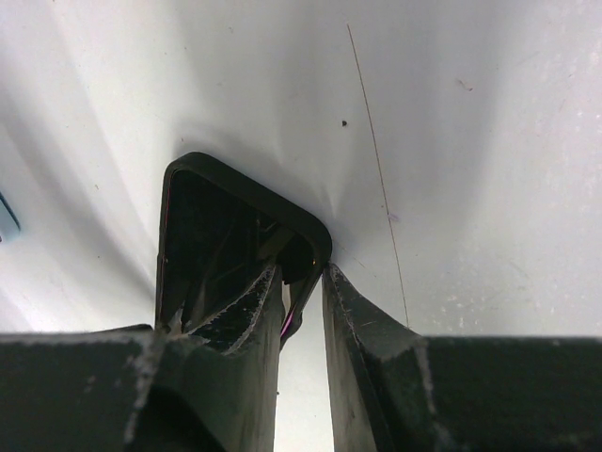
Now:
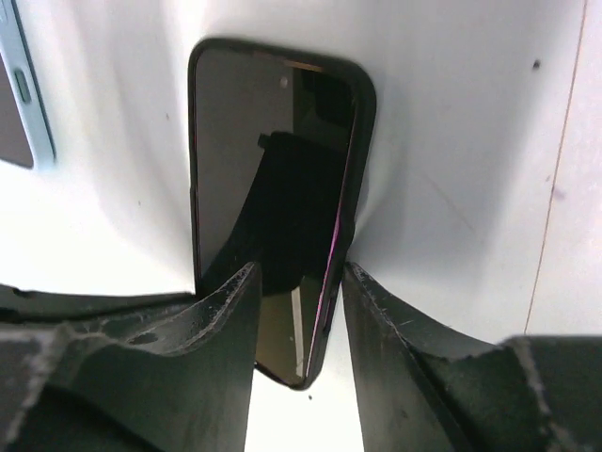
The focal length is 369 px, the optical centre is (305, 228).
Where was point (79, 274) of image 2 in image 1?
[68, 321]
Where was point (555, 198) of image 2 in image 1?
[391, 220]
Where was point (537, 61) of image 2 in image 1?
[342, 121]
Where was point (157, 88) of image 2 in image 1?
[79, 165]
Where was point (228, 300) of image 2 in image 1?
on the gripper
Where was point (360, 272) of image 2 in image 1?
on the gripper
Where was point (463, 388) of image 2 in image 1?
on the gripper
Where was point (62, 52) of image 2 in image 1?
out of view
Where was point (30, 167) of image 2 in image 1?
out of view
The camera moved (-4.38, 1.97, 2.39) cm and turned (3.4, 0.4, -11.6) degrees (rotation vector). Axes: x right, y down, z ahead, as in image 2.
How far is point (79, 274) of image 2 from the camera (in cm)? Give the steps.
Match in image 1: (68, 321)
Lens distortion: small
Without the rotation = (68, 321) rotated by (-3.4, -0.4, 11.6) degrees = (45, 294)
Parallax in x = 45 − 79 = -34 px
Pixels from centre = 45 − 305 = -260 px
Depth = (focal length × move right − pixels from centre × move ahead) / parallax = (369 × (-4.38) − (-260) × 2.39) / (-34) = (-1616.22 − (-621.4)) / (-34) = -994.82 / (-34) = 29.3 cm
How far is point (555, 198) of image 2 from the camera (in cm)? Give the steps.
Match in image 1: (391, 220)
Lens distortion: small
Without the rotation = (391, 220) rotated by (-3.4, -0.4, 11.6) degrees = (386, 259)
Parallax in x = 386 − 555 = -169 px
Pixels from centre = 386 − 305 = 81 px
Depth = (focal length × move right − pixels from centre × move ahead) / parallax = (369 × (-4.38) − 81 × 2.39) / (-169) = (-1616.22 − 193.59) / (-169) = -1809.81 / (-169) = 10.7 cm
